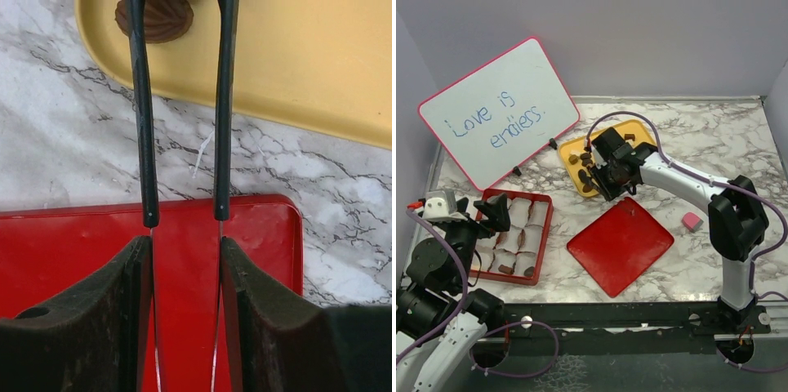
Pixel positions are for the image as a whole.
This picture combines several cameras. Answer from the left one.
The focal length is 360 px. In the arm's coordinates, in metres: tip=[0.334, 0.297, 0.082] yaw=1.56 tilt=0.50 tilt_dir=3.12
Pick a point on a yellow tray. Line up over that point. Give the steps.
Yellow tray: at (381, 65)
Where the gripper would land: (189, 189)
Error right in the image: about 0.099 m
Error up in the image: about 0.069 m
Image right, in the arm's axes = (cos(yaw), sin(yaw)) = (cos(1.56), sin(1.56)) = (0.011, 1.000)
Image up, in the arm's axes = (-sin(yaw), cos(yaw)) = (-1.000, 0.011)
Move = error right * image right + error up * image up = 0.099 * (0.011, 1.000) + 0.069 * (-1.000, 0.011) = (-0.068, 0.100) m
New position = tip + move = (0.334, 0.297) + (-0.068, 0.100) = (0.266, 0.397) m
Length of the move = sqrt((-0.068)^2 + 0.100^2) = 0.121 m
Lined up before moving (within 0.02 m)? 0.121 >= 0.02, so no
